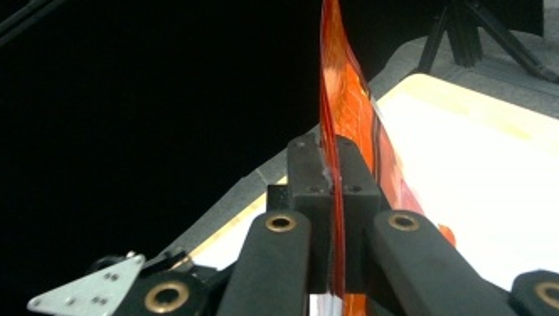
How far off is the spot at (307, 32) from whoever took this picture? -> 1.29 m.
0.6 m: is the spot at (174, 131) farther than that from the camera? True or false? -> True.
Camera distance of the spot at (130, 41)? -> 1.04 m.
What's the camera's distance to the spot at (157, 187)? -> 1.31 m.
